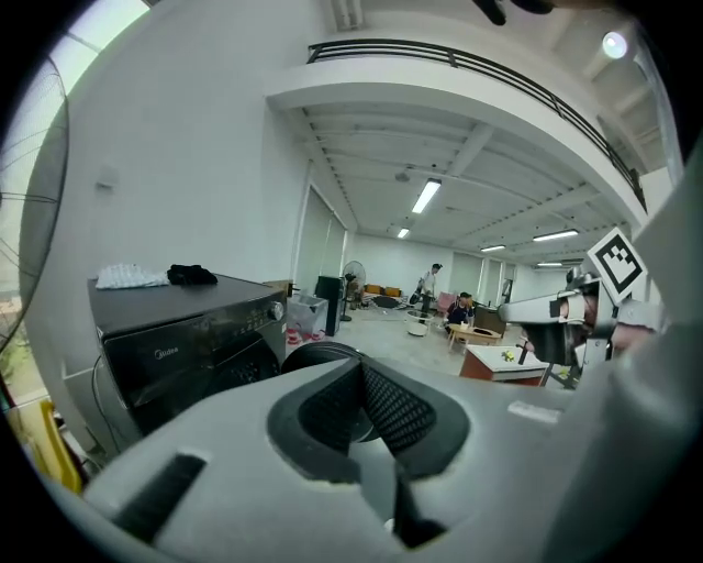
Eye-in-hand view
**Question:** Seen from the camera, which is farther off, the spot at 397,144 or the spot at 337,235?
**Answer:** The spot at 337,235

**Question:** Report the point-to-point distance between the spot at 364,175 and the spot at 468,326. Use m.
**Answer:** About 3.38 m

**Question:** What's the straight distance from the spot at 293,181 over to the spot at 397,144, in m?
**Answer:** About 1.39 m

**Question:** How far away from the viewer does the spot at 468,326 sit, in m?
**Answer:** About 2.73 m

